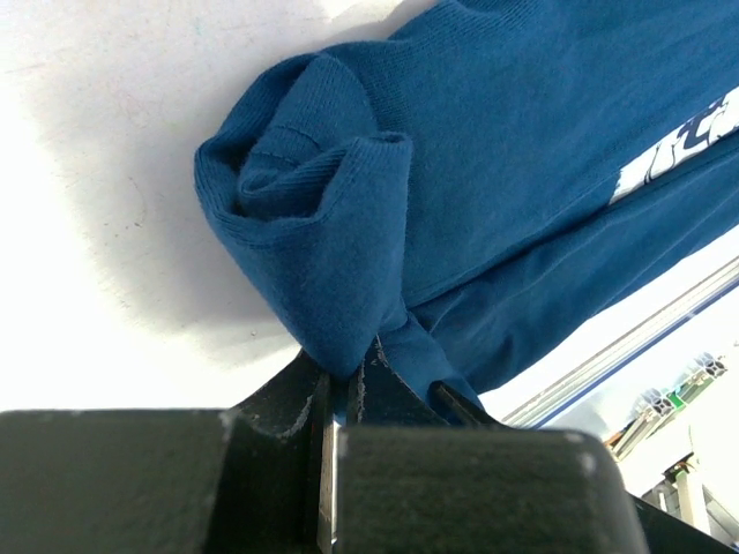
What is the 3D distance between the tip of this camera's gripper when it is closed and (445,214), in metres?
0.05

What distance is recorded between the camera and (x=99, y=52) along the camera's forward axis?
74 millimetres

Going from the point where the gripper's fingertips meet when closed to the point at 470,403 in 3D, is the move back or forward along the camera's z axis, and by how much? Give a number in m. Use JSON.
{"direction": "forward", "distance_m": 0.040}

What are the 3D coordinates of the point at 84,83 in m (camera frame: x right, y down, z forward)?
(-0.048, -0.033, 0.076)

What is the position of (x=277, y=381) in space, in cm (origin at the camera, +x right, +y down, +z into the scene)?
(-1.9, 2.1, 9.5)

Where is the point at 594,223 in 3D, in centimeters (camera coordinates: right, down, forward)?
(9.5, -2.4, 18.9)

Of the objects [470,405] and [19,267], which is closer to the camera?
[19,267]

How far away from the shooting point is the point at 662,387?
0.76m

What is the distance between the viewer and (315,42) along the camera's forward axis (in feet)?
0.29

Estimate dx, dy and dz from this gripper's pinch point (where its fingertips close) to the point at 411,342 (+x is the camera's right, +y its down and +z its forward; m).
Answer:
(0.022, 0.005, 0.015)

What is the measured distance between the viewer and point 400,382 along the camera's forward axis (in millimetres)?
95

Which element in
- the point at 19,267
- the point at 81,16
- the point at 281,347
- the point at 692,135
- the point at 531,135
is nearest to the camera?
the point at 81,16

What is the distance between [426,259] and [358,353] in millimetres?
48

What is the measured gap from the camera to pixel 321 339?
10.2cm

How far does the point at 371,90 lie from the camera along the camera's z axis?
0.320 ft

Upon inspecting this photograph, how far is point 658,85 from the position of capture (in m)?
0.15

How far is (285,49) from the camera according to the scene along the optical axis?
8.8cm

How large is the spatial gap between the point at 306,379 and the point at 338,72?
0.207ft

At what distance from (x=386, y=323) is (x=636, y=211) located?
130 mm

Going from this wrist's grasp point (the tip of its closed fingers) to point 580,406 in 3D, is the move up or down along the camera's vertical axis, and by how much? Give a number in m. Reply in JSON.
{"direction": "down", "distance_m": 0.123}

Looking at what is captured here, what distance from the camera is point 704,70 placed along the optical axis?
15.6 cm

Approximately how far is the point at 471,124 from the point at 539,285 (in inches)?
4.43

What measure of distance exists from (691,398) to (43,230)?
1.09 metres

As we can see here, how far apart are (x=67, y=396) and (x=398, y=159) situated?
4.31 inches

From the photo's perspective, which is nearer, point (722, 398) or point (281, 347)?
point (281, 347)

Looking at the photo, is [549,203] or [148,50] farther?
[549,203]

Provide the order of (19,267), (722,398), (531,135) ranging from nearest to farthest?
(19,267), (531,135), (722,398)
